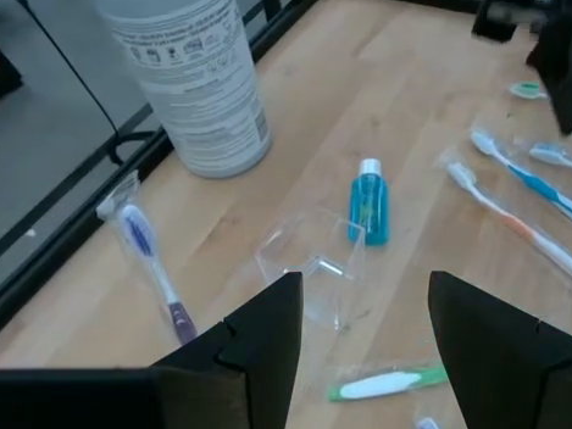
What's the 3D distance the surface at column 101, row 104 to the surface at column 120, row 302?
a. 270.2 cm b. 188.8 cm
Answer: b.
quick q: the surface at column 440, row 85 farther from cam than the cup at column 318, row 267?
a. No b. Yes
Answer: b.
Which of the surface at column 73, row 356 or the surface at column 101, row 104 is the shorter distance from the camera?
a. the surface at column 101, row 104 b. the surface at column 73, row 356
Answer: b.
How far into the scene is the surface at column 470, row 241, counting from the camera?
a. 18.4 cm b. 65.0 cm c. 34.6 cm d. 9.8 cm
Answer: c.
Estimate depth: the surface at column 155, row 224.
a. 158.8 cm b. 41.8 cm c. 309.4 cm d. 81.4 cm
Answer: b.
